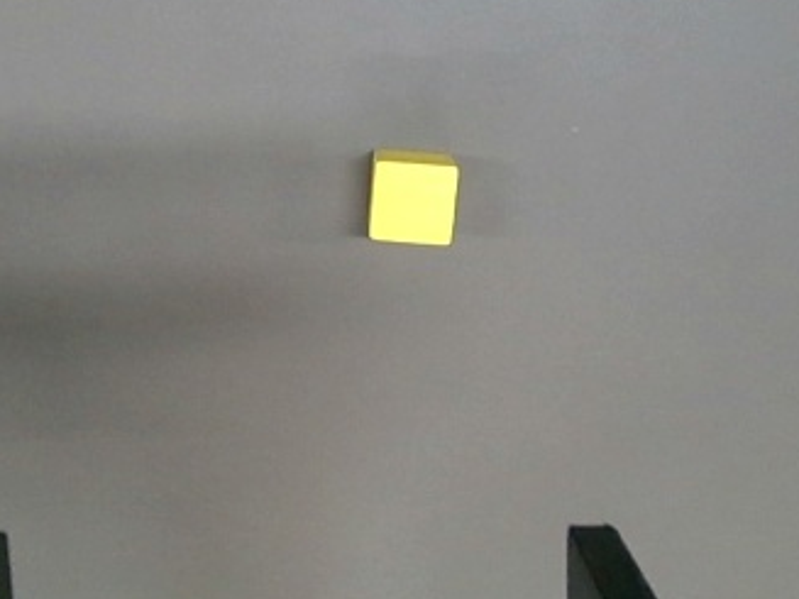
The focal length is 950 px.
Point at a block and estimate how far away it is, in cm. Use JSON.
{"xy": [414, 201], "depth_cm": 56.5}
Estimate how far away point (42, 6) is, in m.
0.59
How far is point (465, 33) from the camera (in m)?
0.59
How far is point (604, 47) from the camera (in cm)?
59.3
